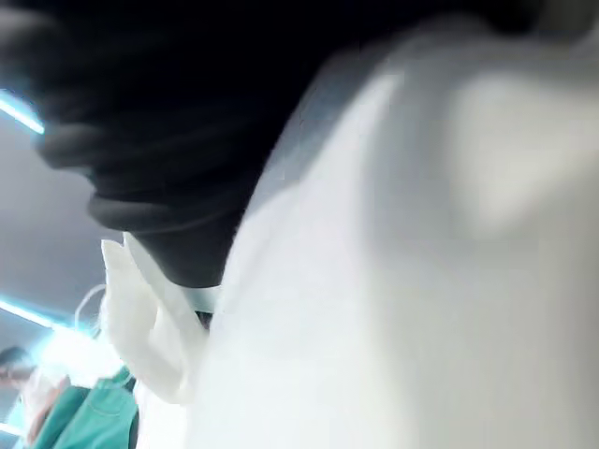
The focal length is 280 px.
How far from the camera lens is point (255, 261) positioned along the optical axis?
0.069 m

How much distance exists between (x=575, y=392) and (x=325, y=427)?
4.3 centimetres

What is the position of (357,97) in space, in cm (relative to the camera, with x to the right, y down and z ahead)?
(1.6, -3.3, 6.9)

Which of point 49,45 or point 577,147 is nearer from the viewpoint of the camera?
point 577,147

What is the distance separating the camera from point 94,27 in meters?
0.064

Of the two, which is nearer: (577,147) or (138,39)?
(577,147)

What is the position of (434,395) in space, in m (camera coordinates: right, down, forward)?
(0.023, 0.026, 0.046)

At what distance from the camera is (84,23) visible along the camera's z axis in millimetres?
63

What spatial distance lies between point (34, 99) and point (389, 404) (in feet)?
0.381

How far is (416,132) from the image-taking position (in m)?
0.055

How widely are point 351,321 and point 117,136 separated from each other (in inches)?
3.13

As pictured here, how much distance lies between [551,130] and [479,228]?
0.087 ft

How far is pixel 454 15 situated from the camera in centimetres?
7.3

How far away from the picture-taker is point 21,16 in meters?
0.062

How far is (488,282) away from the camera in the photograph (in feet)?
0.127

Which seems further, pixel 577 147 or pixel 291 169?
pixel 291 169

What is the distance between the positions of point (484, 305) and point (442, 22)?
74 millimetres

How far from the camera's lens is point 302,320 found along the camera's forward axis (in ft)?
0.173

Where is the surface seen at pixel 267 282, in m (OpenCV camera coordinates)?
(-0.005, 0.010, 0.063)

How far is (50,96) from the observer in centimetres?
7.8

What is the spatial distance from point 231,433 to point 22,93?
106 mm
